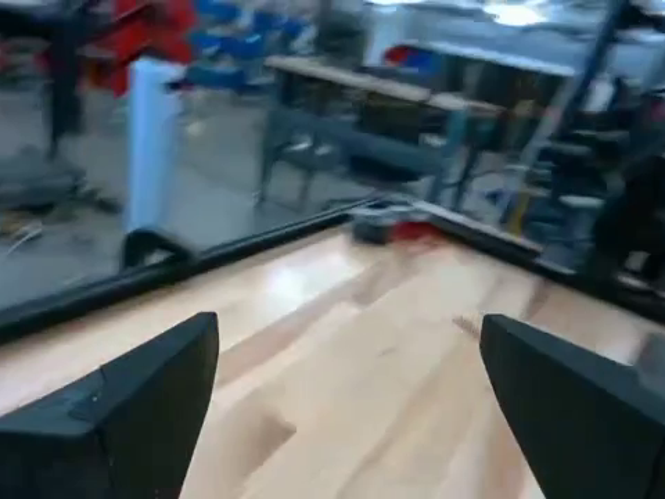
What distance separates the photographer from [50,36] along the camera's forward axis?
2001 millimetres

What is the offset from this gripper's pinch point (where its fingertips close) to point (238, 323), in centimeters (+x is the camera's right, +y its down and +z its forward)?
(-8.3, 4.2, 26.1)

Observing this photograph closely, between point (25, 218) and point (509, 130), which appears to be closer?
point (25, 218)

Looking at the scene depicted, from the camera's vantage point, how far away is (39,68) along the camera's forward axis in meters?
2.08

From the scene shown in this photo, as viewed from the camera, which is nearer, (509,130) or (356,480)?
(356,480)

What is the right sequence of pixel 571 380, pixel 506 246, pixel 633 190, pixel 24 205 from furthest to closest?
pixel 24 205 → pixel 506 246 → pixel 633 190 → pixel 571 380

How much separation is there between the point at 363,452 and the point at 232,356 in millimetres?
118

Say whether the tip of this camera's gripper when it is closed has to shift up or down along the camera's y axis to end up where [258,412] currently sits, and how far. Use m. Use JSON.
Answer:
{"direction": "down", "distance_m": 0.086}

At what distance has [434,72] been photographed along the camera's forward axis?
2.28m

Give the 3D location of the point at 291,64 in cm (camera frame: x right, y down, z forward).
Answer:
(-22.0, -97.9, 237.7)

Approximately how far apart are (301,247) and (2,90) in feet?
11.31

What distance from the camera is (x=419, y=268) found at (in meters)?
0.54

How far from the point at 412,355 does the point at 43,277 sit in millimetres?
1547

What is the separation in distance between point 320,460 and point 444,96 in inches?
85.46

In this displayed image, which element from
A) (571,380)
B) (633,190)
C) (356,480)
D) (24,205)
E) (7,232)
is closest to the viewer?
(571,380)

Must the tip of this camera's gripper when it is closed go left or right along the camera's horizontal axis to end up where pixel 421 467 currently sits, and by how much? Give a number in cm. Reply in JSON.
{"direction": "right", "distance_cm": 5.1}

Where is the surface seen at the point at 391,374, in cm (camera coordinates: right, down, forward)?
(4.6, 9.9, 35.4)

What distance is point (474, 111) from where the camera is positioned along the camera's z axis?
2.15 m

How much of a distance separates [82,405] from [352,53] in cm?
267.6

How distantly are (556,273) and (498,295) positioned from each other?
145mm

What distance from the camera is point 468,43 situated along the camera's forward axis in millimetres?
2340

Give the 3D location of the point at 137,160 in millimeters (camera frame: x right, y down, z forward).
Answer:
(-755, -345, 1700)

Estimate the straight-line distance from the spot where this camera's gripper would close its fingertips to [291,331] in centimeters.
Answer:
27.4

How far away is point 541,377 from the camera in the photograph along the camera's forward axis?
0.09 m

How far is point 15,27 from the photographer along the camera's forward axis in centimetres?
191.2

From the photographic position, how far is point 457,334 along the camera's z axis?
428mm
